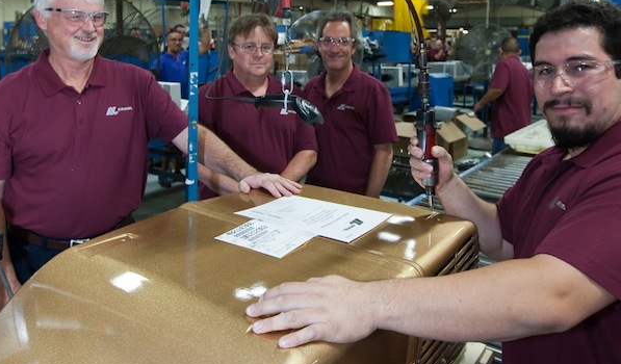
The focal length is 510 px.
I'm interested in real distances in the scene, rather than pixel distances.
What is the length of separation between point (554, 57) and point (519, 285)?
546 mm

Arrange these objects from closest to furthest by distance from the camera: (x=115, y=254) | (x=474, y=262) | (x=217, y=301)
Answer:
(x=217, y=301)
(x=115, y=254)
(x=474, y=262)

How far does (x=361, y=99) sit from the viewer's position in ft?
8.16

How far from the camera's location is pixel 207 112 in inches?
84.0

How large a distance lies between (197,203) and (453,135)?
2.79 m

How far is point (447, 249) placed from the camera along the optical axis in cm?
93

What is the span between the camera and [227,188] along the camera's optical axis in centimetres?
171

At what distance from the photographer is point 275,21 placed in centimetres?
244

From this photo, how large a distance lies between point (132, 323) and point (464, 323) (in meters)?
0.45

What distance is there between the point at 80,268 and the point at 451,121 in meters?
3.62

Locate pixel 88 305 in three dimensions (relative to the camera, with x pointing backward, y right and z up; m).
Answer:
(-0.73, -0.32, -0.18)

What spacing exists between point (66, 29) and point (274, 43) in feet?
2.98

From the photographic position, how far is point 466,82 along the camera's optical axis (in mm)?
9201

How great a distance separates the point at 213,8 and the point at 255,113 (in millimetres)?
6101

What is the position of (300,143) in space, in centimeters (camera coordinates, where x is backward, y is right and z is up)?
(-219, -4, 17)

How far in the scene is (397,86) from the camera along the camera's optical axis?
685 centimetres

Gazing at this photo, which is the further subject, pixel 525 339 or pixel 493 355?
pixel 493 355

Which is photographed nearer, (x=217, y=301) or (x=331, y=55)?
(x=217, y=301)

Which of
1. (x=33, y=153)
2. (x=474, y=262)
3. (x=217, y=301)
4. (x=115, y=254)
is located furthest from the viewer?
(x=33, y=153)

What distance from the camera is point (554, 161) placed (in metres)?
1.13

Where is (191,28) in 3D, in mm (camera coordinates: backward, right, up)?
(-1134, -264, 342)

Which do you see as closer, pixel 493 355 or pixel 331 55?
pixel 493 355

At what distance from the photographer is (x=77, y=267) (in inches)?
32.9
